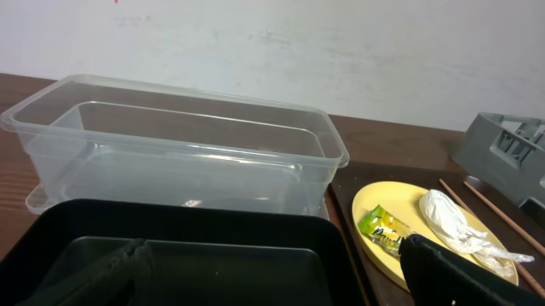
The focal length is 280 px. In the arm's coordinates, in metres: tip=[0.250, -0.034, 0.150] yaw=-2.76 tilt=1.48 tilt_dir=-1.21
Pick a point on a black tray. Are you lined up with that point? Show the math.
Black tray: at (188, 246)
Spot straight below the gripper: below the picture
Error right in the picture ≈ -0.053 m
Error up in the picture ≈ 0.118 m
Picture right, in the arm's axes = (cos(yaw), sin(yaw)) = (cos(-2.76), sin(-2.76)) = (-0.928, -0.372)
Picture up, in the arm's axes = (-sin(yaw), cos(yaw)) = (0.372, -0.928)
Move = error right × picture right + error up × picture up = -0.053 × (-0.928, -0.372) + 0.118 × (0.372, -0.928) = (0.093, -0.090) m
Target = tip + move = (0.250, -0.034) + (0.093, -0.090) = (0.343, -0.124) m
Length of the move = √(0.093² + (-0.090)²) = 0.129 m
Lined up (within 0.02 m)? 0.129 ≥ 0.02, so no
